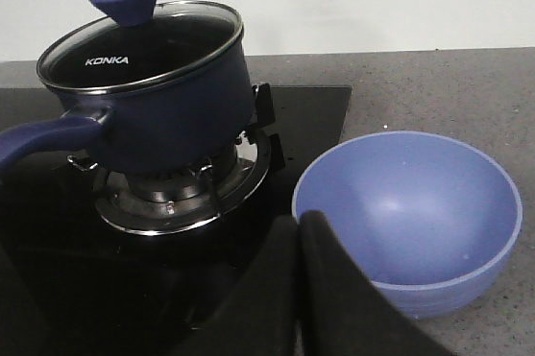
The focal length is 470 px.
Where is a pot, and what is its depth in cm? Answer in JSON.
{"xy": [150, 80], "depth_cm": 34.3}
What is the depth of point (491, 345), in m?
0.299
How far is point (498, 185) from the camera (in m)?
0.330
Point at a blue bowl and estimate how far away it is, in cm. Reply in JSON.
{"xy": [424, 211], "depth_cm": 37.4}
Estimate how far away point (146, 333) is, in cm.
33.8
